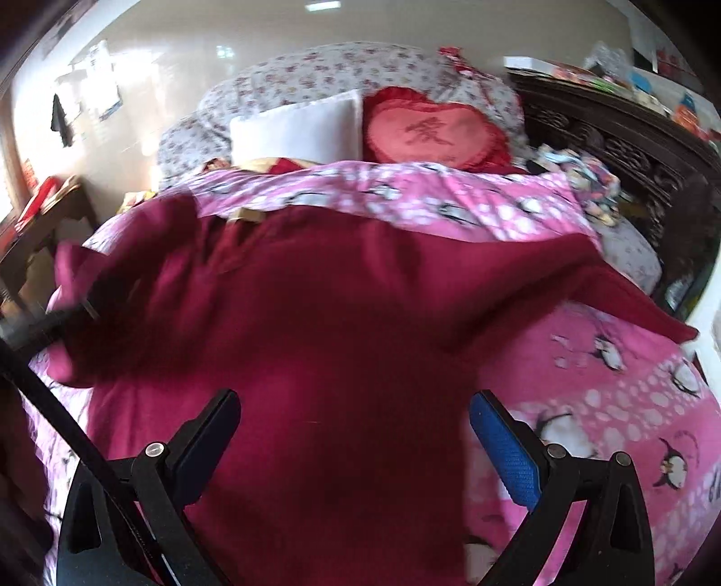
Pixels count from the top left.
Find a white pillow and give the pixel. (298, 128)
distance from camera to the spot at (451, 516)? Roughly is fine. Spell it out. twelve centimetres
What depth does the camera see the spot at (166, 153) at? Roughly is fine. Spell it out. seventy-three centimetres
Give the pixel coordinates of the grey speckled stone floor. no grey speckled stone floor visible
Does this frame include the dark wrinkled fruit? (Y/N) N
